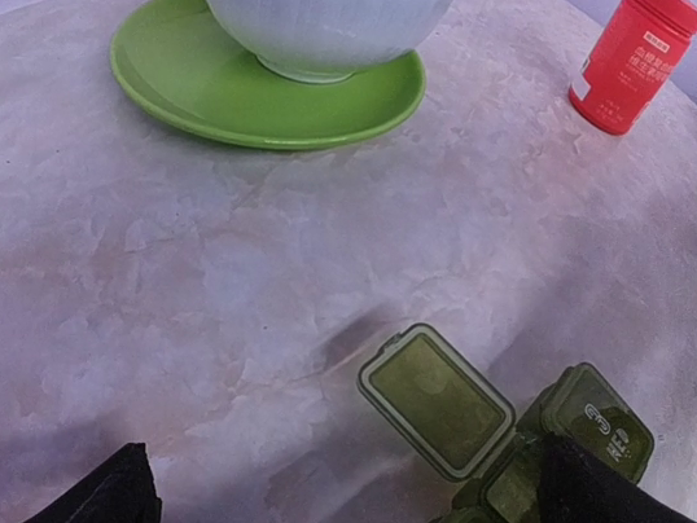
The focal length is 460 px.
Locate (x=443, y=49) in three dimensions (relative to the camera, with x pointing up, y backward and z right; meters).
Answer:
(0.137, -0.271, 0.062)

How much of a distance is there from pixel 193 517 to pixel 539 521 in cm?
8.8

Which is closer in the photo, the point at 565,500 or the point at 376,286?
the point at 565,500

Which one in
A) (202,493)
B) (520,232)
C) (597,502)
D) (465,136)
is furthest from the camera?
(465,136)

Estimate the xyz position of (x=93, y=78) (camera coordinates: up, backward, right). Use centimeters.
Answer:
(8.6, -18.1, -12.0)

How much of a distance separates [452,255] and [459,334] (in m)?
0.033

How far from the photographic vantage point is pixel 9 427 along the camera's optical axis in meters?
0.097

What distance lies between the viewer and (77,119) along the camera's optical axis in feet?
0.540

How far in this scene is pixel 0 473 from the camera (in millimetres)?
89

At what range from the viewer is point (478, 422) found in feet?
0.375

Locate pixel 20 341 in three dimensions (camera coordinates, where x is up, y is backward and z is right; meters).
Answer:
(-0.025, -0.111, -0.098)

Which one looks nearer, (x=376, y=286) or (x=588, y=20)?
(x=376, y=286)

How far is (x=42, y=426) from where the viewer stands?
10.0 centimetres

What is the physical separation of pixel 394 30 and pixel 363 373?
0.413 ft

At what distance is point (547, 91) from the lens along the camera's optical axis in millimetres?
276

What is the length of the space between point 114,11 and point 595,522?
310 mm

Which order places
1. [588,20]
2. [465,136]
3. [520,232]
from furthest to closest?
[588,20] → [465,136] → [520,232]

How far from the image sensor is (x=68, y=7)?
0.214 metres

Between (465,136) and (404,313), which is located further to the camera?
(465,136)

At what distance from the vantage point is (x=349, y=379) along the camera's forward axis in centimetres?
13.3

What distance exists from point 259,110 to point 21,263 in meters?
0.114

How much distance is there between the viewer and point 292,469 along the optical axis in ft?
0.373

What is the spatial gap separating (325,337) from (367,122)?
9.7 cm
